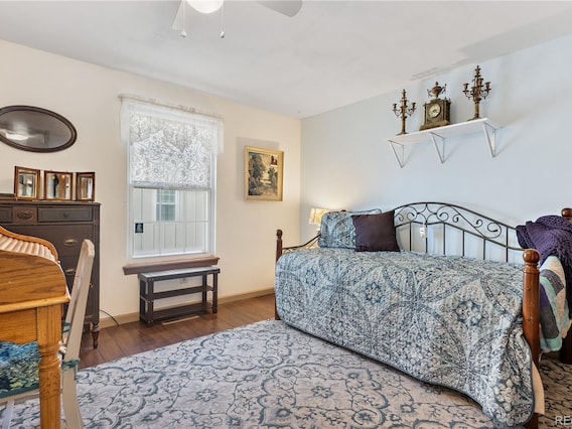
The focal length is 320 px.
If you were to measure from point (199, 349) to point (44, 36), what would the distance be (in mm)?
2734

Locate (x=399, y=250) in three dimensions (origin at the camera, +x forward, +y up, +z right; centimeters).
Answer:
(304, -34, 109)

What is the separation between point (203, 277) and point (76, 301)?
2.33 metres

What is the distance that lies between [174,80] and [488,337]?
3.46 meters

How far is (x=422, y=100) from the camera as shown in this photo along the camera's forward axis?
10.5 ft

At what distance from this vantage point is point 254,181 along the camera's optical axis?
418 centimetres

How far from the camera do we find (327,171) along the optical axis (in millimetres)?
4235

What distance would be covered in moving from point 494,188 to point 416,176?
755 millimetres

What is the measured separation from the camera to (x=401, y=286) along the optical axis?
2118 millimetres

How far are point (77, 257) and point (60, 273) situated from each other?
187 cm

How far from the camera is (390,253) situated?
2.92 metres

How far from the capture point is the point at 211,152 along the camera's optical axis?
12.5ft

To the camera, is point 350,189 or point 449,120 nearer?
point 449,120

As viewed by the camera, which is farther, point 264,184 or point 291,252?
point 264,184

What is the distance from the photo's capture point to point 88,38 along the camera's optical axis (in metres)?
2.57

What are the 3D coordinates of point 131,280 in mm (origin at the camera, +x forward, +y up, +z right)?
(3317, -668, -1562)

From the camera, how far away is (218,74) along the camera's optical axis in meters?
3.15

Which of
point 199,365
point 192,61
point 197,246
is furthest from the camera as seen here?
point 197,246

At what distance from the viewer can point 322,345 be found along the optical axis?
2633 millimetres

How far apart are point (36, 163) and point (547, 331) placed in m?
3.80

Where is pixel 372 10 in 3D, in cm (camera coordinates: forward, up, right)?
(207, 133, 56)

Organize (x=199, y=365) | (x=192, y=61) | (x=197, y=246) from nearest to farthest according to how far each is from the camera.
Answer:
(x=199, y=365) → (x=192, y=61) → (x=197, y=246)
